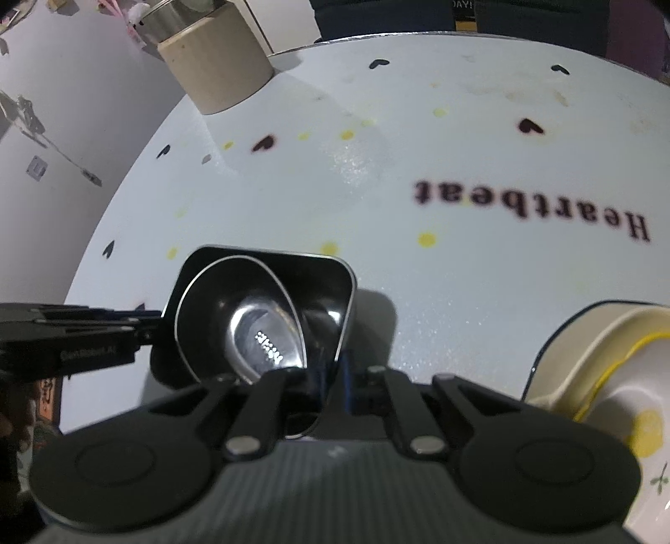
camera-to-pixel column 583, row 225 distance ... 19.0 cm
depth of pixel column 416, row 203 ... 24.2 cm
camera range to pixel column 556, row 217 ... 20.0 cm
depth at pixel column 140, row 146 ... 81.6 cm
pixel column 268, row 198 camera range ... 29.3 cm
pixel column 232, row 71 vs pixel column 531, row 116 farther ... pixel column 232, row 71
